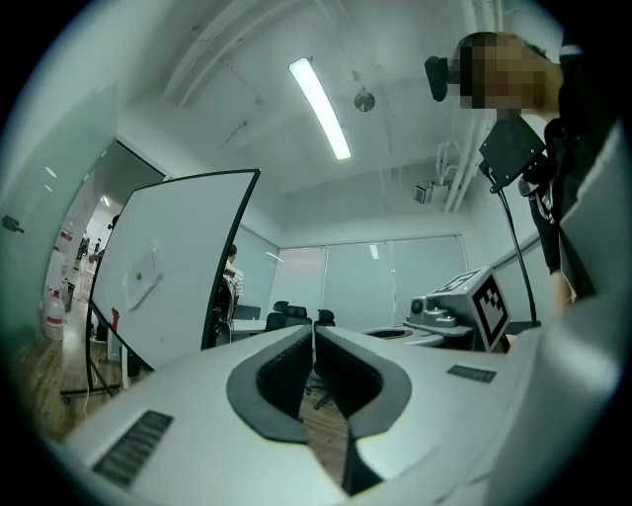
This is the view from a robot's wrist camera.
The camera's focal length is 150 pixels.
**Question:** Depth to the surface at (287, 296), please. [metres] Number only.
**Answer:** 2.792

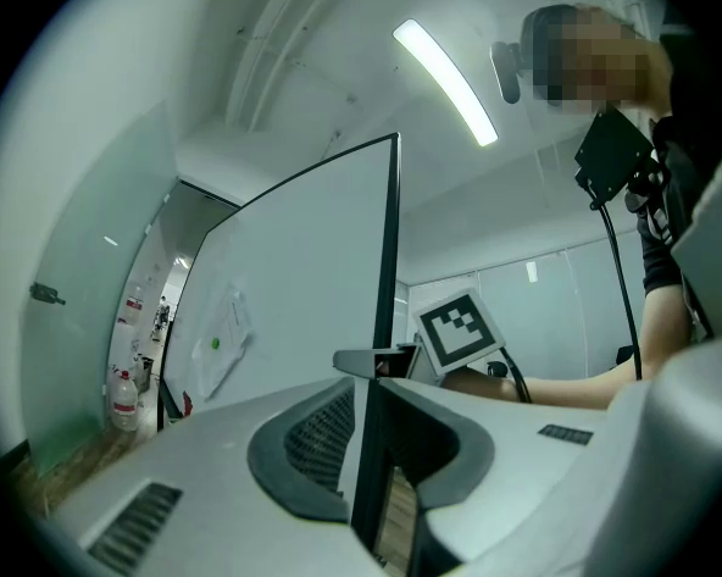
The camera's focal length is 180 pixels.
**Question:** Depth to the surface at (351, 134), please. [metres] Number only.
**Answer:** 1.873

